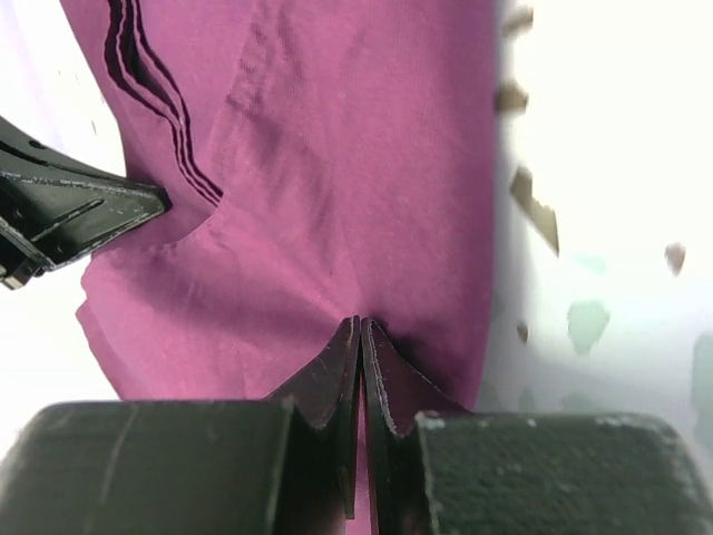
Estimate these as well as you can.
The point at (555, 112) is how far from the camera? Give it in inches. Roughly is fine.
3 in.

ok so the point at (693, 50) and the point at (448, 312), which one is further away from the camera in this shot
The point at (448, 312).

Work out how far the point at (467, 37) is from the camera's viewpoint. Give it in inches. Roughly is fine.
3 in.

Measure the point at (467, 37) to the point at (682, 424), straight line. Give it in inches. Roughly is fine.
3 in.

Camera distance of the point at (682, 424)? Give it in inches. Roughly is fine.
3 in.

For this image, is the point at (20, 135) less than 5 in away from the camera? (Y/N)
N.

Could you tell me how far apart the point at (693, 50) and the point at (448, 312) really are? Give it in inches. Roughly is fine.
3 in.

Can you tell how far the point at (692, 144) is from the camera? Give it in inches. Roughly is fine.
3 in.

